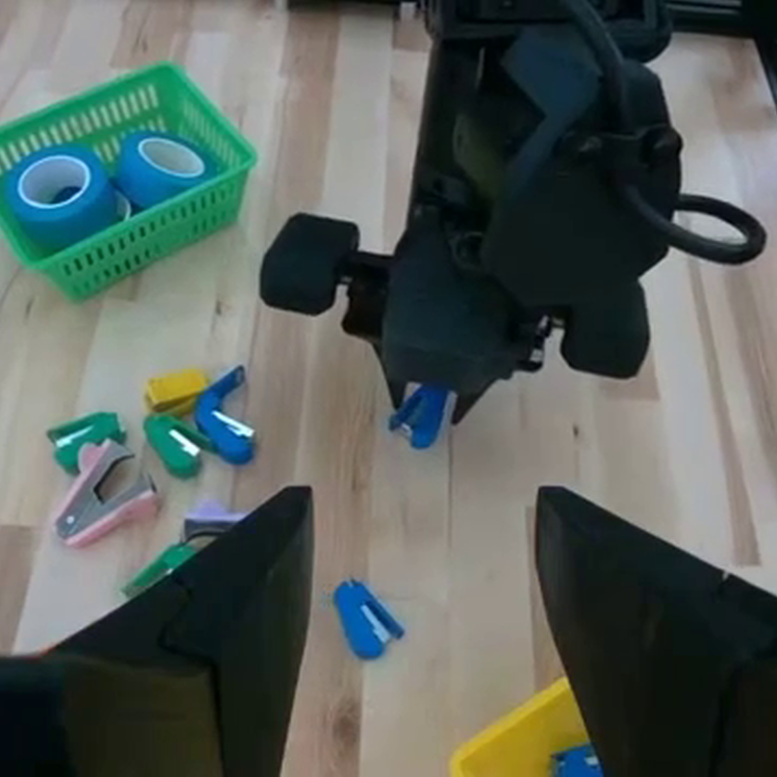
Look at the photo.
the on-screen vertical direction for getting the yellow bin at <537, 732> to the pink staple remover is up
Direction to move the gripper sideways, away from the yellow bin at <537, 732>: left.
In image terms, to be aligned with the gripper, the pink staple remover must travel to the right.
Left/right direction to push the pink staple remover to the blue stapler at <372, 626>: right.
